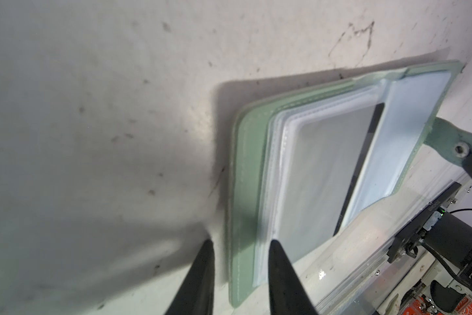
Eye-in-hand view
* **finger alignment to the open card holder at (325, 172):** right 4.0 centimeters and up 2.0 centimeters
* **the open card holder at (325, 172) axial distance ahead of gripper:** 2.6 centimeters
